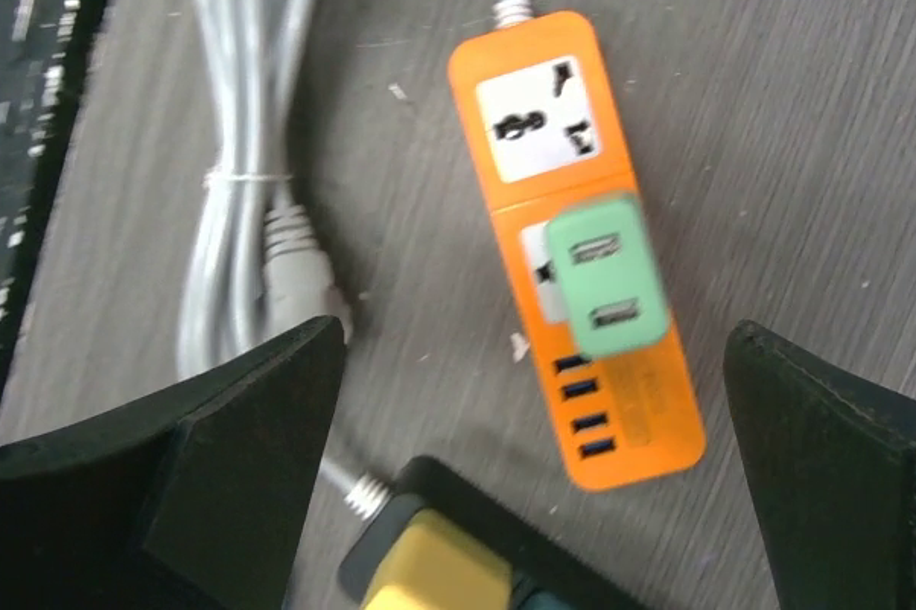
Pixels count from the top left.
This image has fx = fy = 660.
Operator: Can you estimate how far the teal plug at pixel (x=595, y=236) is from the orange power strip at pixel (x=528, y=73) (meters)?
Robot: 0.069 m
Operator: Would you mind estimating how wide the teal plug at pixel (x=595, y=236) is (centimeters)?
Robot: 2.5 cm
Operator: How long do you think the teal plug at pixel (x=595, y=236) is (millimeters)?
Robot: 40 mm
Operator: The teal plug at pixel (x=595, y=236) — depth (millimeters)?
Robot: 170 mm
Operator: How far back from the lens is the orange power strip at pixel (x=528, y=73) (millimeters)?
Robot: 211 mm
